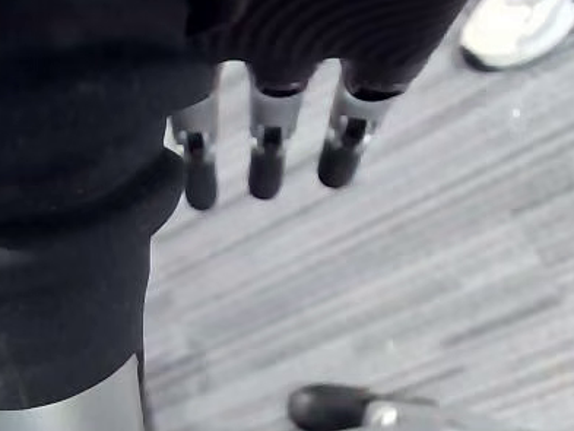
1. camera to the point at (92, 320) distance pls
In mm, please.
62
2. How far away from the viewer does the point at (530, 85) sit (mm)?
584
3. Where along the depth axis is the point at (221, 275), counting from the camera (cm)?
62.2
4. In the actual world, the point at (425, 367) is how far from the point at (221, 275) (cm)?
29.2
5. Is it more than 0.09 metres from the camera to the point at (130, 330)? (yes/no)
no
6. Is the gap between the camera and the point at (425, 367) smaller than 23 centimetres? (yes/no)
no
